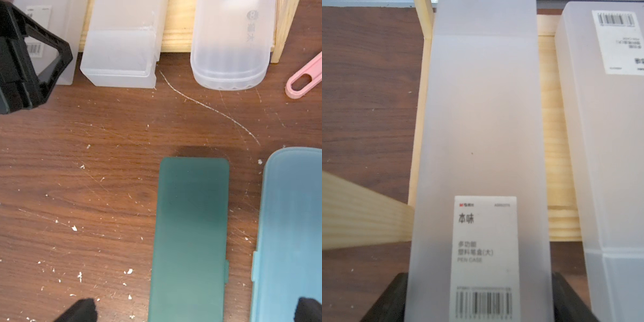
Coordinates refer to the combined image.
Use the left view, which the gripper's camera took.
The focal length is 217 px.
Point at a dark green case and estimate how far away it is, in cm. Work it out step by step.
Position in the image: (189, 246)
Edges: (152, 267), (227, 273)
Apparent span = √((227 - 152)² + (273 - 267)²) = 75 px
True span ≈ 7.3 cm
Distance from the camera = focal length × true span / apparent span = 217 × 7.3 / 75 = 21.1 cm
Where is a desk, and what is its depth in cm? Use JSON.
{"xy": [2, 195], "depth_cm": 28.1}
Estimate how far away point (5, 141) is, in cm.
29.4
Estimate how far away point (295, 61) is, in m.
0.247
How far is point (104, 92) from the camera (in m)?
0.281
